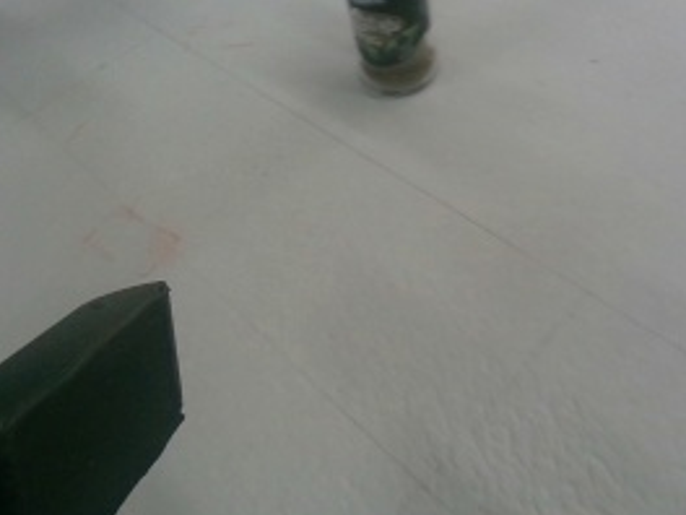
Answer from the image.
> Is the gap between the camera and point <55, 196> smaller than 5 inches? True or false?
false
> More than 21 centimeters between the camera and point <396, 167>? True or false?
true
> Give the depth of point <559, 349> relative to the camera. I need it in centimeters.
19.3 centimeters
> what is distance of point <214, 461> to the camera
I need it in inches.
7.9 inches
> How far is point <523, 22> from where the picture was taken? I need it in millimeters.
304 millimeters
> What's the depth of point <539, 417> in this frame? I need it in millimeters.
182 millimeters
